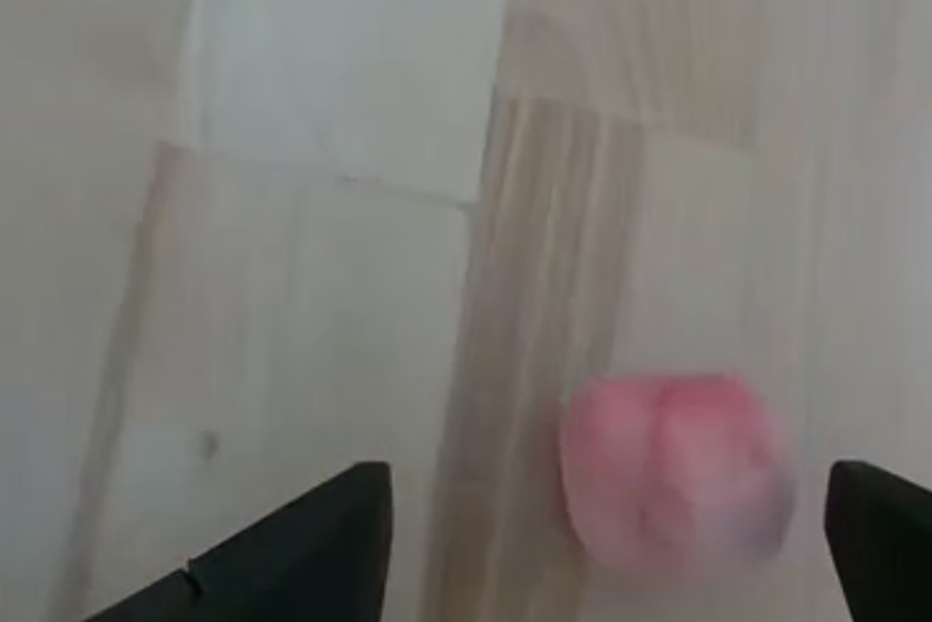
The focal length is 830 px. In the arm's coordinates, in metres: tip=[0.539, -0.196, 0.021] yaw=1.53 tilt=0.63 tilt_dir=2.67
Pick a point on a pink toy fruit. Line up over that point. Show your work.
Pink toy fruit: at (676, 480)
Going straight down, the gripper lands at: (594, 509)
Offset right in the image ≈ 0.010 m
Offset up in the image ≈ 0.003 m
Image right, in the arm's axes = (cos(yaw), sin(yaw)) = (cos(1.53), sin(1.53)) = (0.041, 0.999)
Image up, in the arm's axes = (-sin(yaw), cos(yaw)) = (-0.999, 0.041)
Move = offset right × image right + offset up × image up = 0.010 × (0.041, 0.999) + 0.003 × (-0.999, 0.041) = (-0.003, 0.010) m
Target = tip + move = (0.539, -0.196) + (-0.003, 0.010) = (0.536, -0.186) m
Length of the move = √((-0.003)² + 0.010²) = 0.010 m
Already lined up (within 0.02 m)? 0.010 < 0.02, so yes
